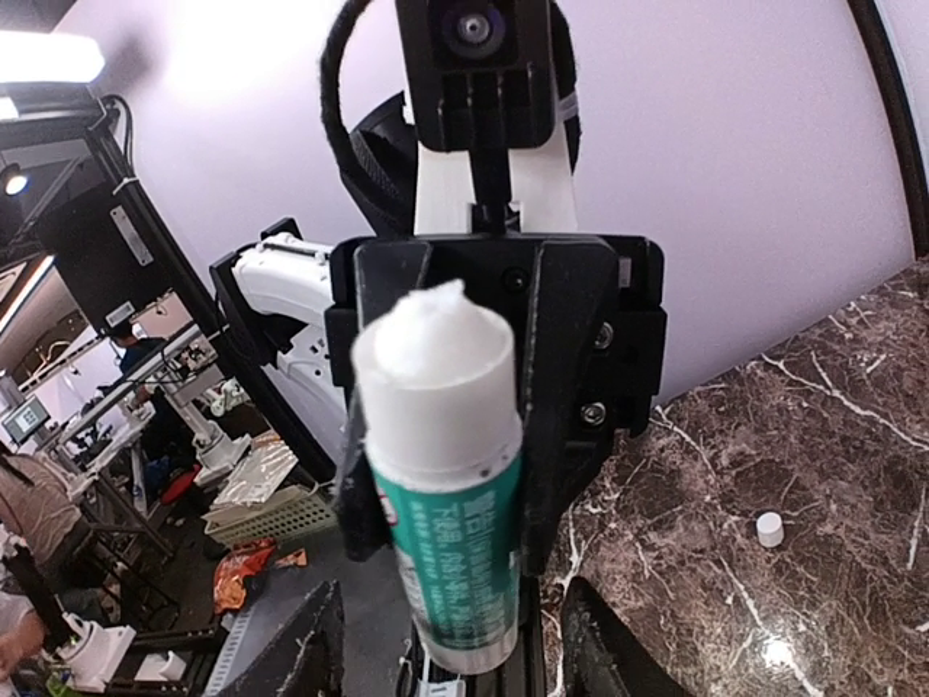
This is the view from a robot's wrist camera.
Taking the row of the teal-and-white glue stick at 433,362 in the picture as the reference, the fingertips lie below it.
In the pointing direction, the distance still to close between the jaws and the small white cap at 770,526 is 19 centimetres.
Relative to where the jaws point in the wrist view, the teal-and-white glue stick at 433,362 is 6 centimetres up.
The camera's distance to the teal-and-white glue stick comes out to 6 centimetres.
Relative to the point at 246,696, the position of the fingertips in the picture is higher.
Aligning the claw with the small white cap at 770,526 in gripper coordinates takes 27 centimetres to the right and 20 centimetres down.
